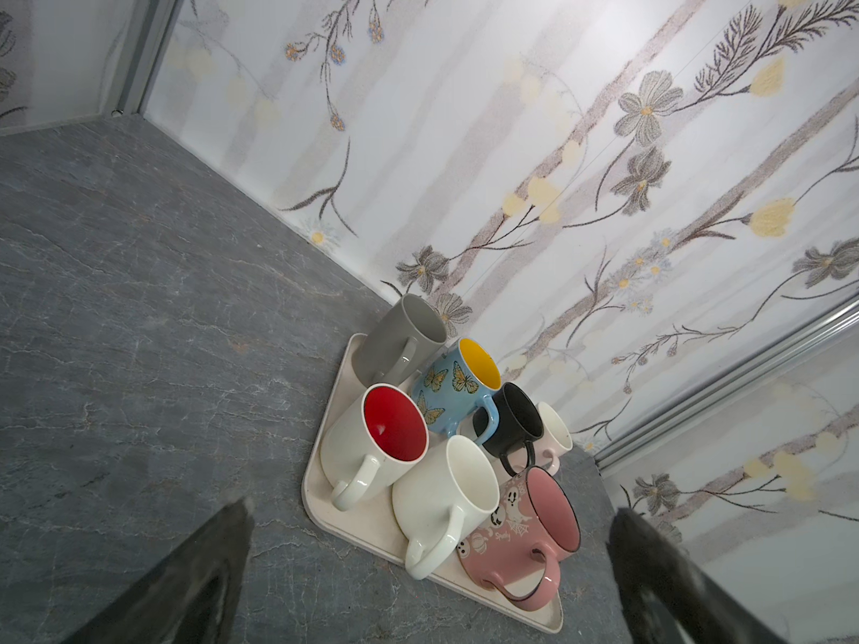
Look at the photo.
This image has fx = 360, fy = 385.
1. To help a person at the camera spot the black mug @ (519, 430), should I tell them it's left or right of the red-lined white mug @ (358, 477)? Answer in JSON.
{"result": "right"}
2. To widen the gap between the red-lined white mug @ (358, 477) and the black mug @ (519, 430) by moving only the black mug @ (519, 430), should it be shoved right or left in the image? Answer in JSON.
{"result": "right"}
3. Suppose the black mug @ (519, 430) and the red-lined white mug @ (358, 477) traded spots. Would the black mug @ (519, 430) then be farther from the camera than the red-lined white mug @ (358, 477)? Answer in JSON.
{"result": "no"}
